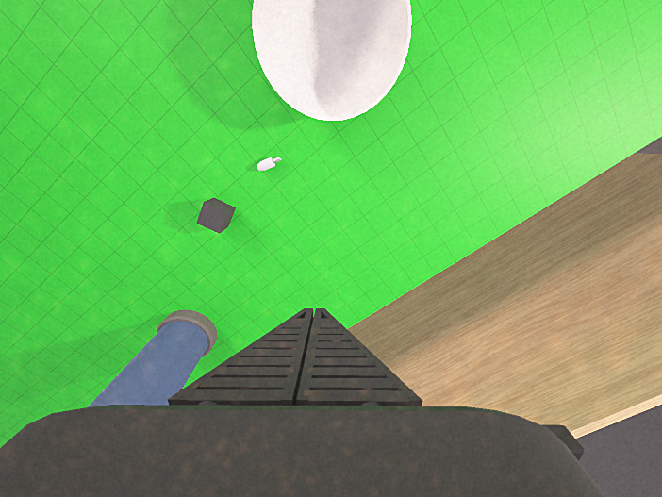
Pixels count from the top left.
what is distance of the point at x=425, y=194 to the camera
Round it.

The point at x=425, y=194 is at a depth of 34 cm.

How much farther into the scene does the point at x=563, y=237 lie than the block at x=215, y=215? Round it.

The distance from the camera to the point at x=563, y=237 minus the distance to the block at x=215, y=215 comes out to 25 cm.

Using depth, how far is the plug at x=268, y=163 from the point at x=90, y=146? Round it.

The distance from the plug at x=268, y=163 to the point at x=90, y=146 is 23 cm.

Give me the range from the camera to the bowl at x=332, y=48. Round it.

The bowl at x=332, y=48 appears at a camera distance of 28 cm.

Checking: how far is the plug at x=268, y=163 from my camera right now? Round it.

The plug at x=268, y=163 appears at a camera distance of 31 cm.

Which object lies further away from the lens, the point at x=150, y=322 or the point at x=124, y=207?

Of the point at x=150, y=322 and the point at x=124, y=207, the more remote from the camera is the point at x=150, y=322.

